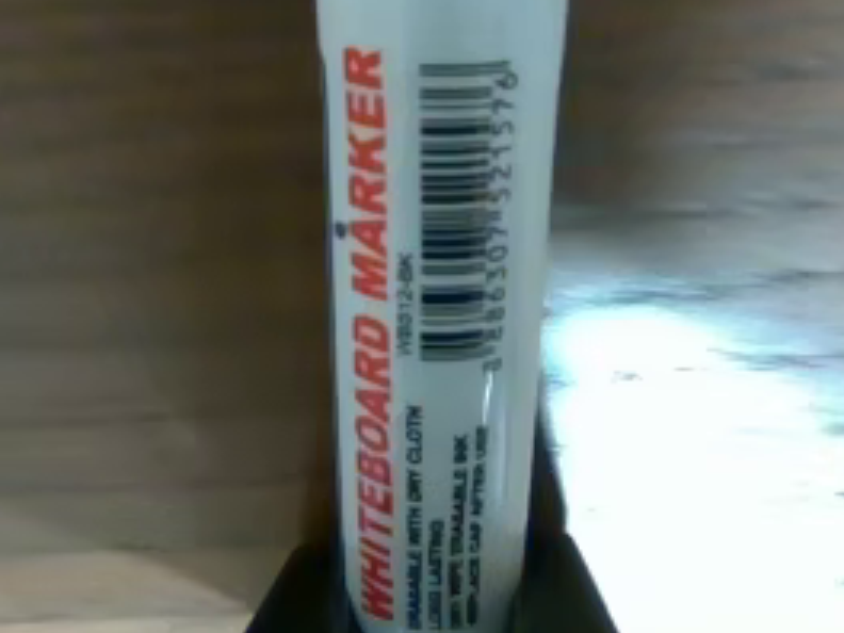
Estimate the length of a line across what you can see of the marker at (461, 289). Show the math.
Physical size ≈ 1.3 cm
Edge pixels: (334, 289), (541, 289)
Apparent size = 541 - 334 = 207 px
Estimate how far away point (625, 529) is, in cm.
9.3
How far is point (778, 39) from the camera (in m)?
0.08
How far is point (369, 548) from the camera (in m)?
0.07
